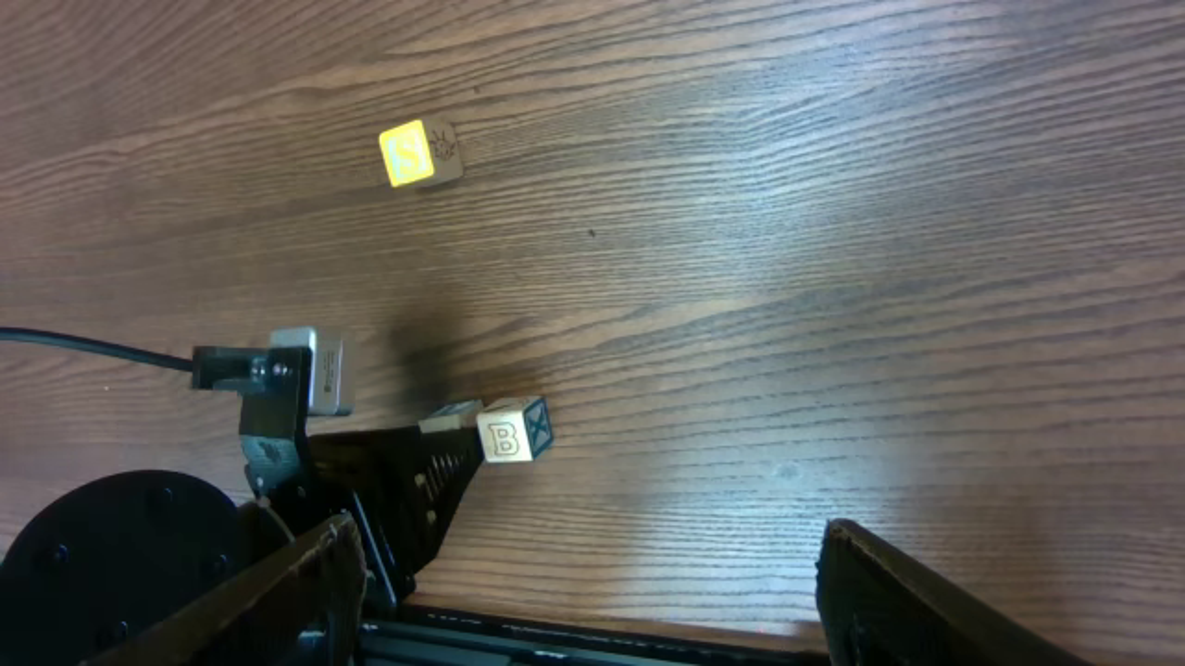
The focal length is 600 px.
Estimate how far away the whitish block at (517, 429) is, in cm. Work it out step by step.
Physical span ≈ 3.9 cm
Edges: (481, 436), (549, 423)
Apparent span = √((549 - 481)² + (436 - 423)²) = 69 px
Distance from the camera = focal length × physical span / apparent span = 600 × 3.9 / 69 = 33.9 cm
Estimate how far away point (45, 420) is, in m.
0.559
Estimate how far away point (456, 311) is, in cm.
36.8
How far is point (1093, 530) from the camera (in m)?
0.268
